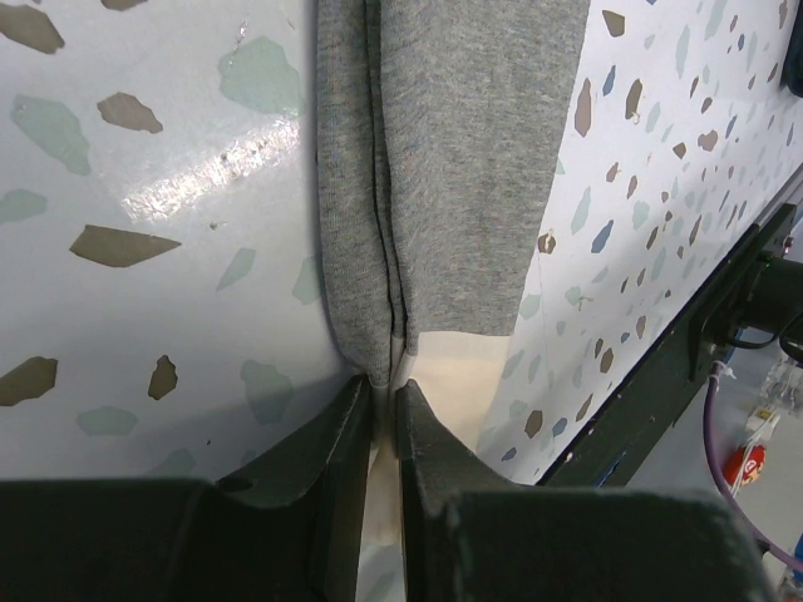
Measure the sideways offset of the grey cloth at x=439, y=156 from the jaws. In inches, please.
0.6 inches right

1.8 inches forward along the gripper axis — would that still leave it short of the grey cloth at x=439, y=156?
no

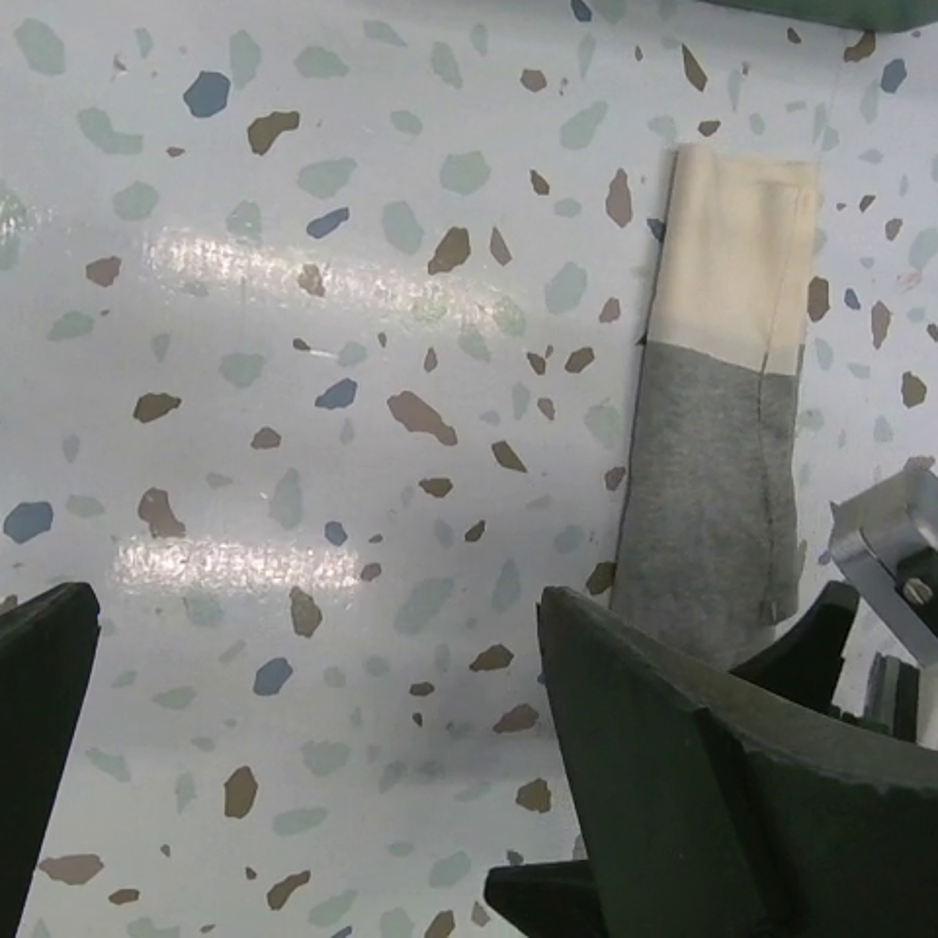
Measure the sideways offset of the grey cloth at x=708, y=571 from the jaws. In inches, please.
6.4 inches right

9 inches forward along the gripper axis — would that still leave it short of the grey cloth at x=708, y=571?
no

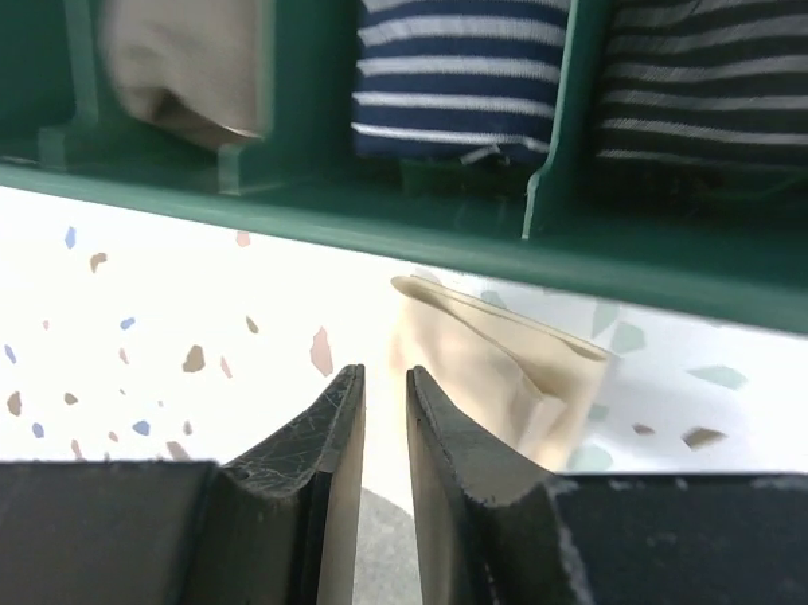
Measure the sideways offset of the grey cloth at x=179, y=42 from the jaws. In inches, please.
1.8 inches left

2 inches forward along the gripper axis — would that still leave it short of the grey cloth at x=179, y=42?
no

